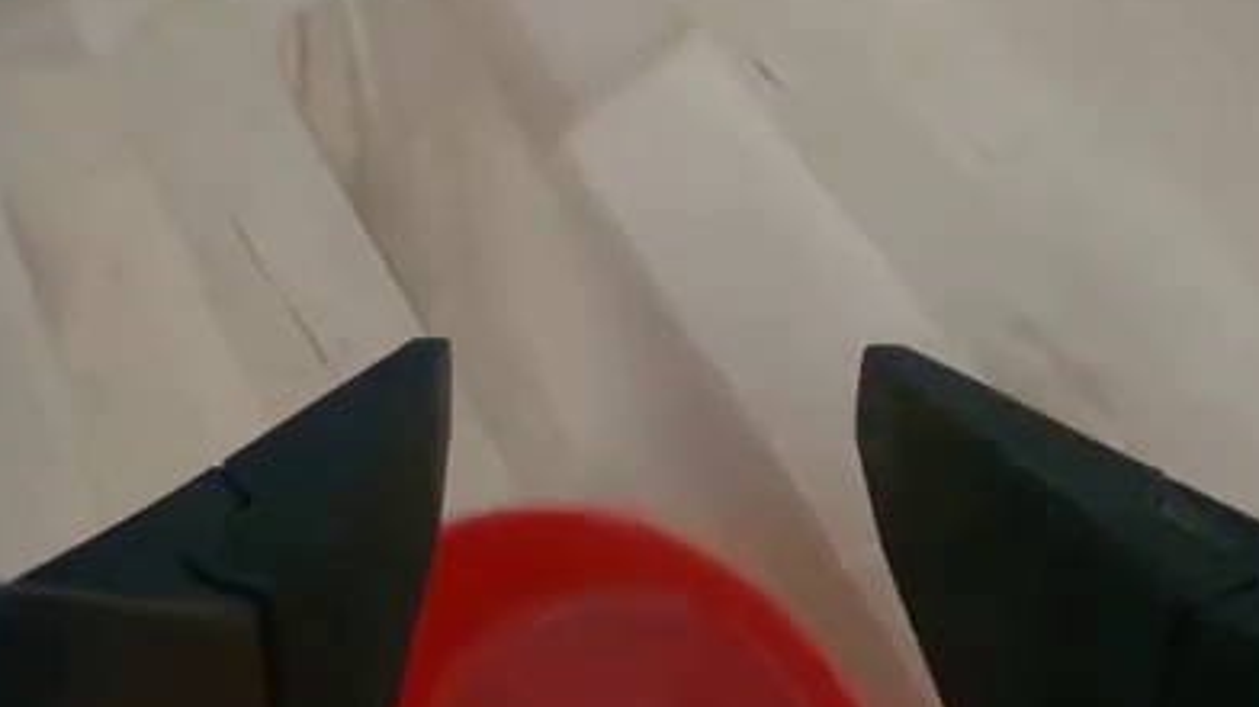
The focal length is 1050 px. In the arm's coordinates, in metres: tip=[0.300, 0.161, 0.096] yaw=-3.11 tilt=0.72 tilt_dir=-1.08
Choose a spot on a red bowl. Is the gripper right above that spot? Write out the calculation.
Red bowl: at (618, 647)
Going straight down, the gripper lands at: (831, 437)
Offset right in the picture ≈ -0.044 m
Offset up in the picture ≈ -0.042 m
Picture right, in the arm's axes = (cos(yaw), sin(yaw)) = (cos(-3.11), sin(-3.11)) = (-1.000, -0.032)
Picture up, in the arm's axes = (-sin(yaw), cos(yaw)) = (0.032, -1.000)
Move = offset right * picture right + offset up * picture up = -0.044 * (-1.000, -0.032) + (-0.042) * (0.032, -1.000) = (0.043, 0.043) m
New position = tip + move = (0.300, 0.161) + (0.043, 0.043) = (0.343, 0.204) m
Length of the move = sqrt(0.043^2 + 0.043^2) = 0.061 m
Lined up (within 0.02 m)? 0.061 >= 0.02, so no
